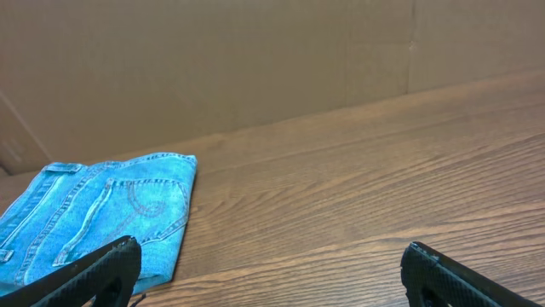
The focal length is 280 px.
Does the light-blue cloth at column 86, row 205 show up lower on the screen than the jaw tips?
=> no
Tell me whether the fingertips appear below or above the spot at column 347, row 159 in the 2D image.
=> below
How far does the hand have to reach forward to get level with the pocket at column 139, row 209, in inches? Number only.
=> 9
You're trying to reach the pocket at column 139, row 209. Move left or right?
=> left
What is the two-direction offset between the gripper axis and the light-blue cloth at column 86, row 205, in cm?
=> left 25, down 15
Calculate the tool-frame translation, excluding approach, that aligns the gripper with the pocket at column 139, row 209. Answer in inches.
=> left 7, down 6
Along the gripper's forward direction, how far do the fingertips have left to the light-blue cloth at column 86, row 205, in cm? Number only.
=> 23
